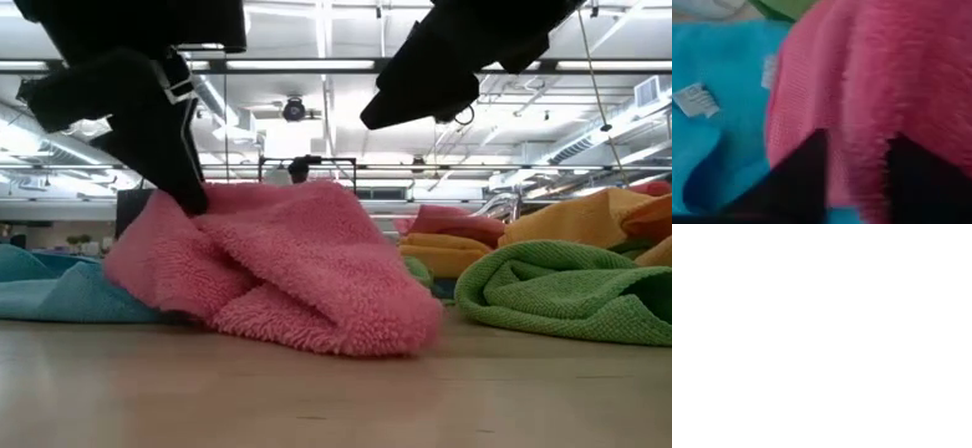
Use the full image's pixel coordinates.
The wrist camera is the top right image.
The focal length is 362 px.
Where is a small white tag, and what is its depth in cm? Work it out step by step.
Position in the image: (692, 100)
Edge pixels: (681, 110), (710, 93)
Apparent span = √((710 - 681)² + (110 - 93)²) = 34 px
Physical span ≈ 1.9 cm
Distance from the camera = focal length × physical span / apparent span = 362 × 1.9 / 34 = 20.2 cm
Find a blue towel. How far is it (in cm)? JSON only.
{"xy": [680, 138], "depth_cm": 20.9}
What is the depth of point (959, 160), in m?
0.104
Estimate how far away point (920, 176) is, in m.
0.073
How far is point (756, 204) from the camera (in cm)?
6.2
